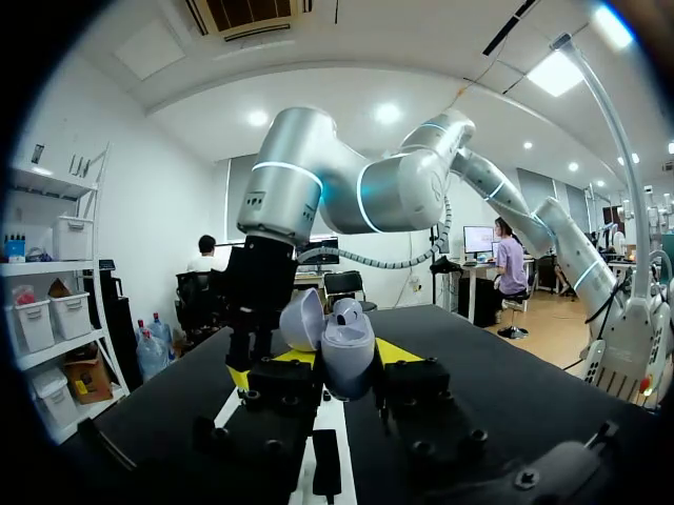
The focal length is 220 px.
depth reading for the point at x=480, y=243 (m):
2.5
distant one of the point at x=311, y=102, the point at x=285, y=138:
point at x=311, y=102
camera-to-point at x=210, y=242 distance (m):
2.0
3D dist the point at x=226, y=357 to the point at x=480, y=243 (m):
3.0
